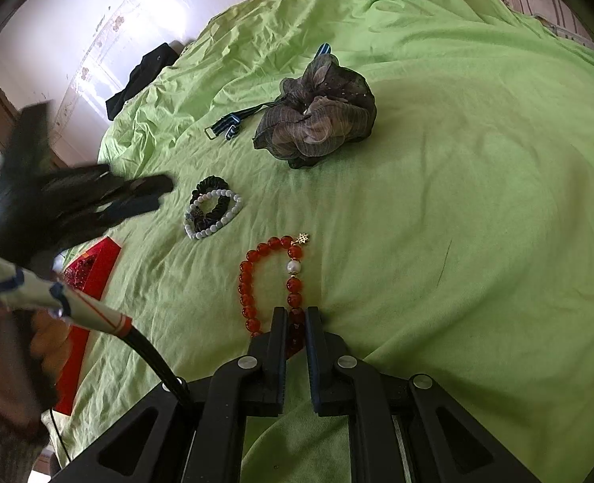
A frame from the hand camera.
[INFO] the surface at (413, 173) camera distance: 12.0 centimetres
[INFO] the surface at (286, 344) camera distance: 8.9 centimetres
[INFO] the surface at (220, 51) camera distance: 33.8 centimetres
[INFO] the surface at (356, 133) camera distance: 14.0 centimetres
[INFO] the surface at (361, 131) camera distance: 14.2 centimetres
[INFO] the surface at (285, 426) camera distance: 7.6 centimetres
